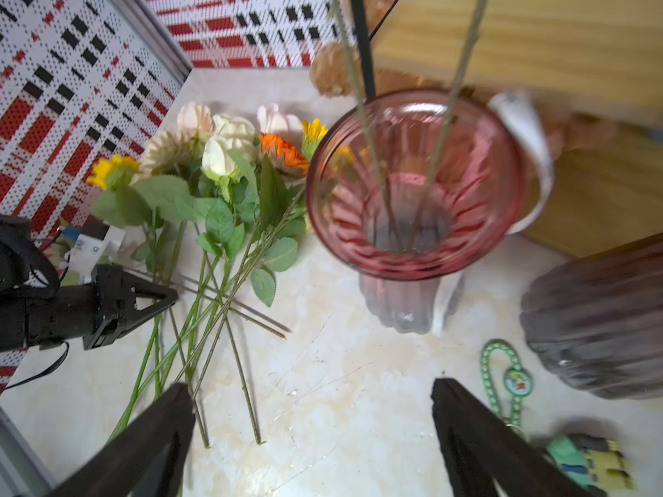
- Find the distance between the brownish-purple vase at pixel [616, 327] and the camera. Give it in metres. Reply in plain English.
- The depth of the brownish-purple vase at pixel [616, 327] is 0.183 metres.
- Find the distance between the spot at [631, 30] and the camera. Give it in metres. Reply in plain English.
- The depth of the spot at [631, 30] is 0.173 metres.
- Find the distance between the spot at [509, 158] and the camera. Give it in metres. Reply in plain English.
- The depth of the spot at [509, 158] is 0.129 metres.
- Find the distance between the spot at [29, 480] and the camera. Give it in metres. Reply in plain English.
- The depth of the spot at [29, 480] is 0.372 metres.
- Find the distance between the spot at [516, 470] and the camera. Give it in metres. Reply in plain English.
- The depth of the spot at [516, 470] is 0.068 metres.
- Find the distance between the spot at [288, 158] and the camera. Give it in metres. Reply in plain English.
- The depth of the spot at [288, 158] is 0.358 metres.
